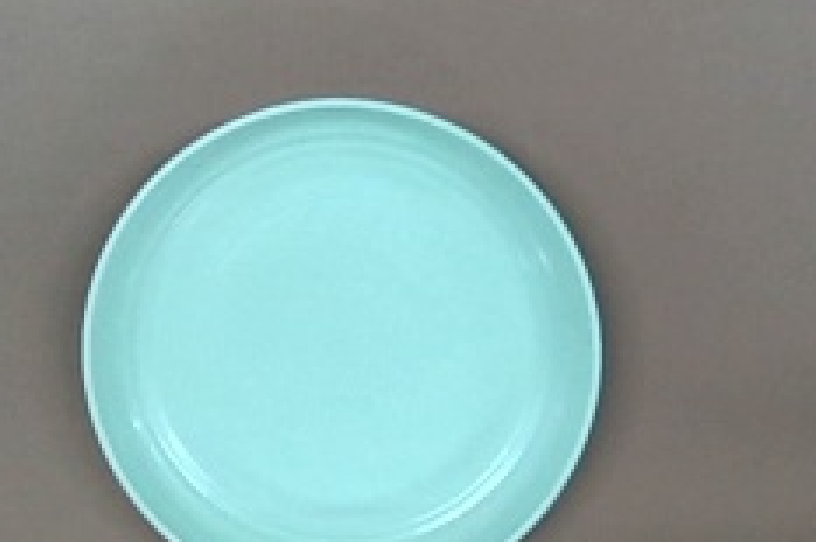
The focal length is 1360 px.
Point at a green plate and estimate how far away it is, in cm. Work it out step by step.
Position in the image: (341, 351)
Opposite edges: (82, 353), (604, 353)
Span in pixels = 604 - 82 = 522 px
Real span ~ 20.0 cm
Depth = focal length * real span / span in pixels = 1360 * 20.0 / 522 = 52.1 cm
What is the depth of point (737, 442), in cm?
54.5
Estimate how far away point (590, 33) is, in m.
0.523
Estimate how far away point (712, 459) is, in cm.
54.7
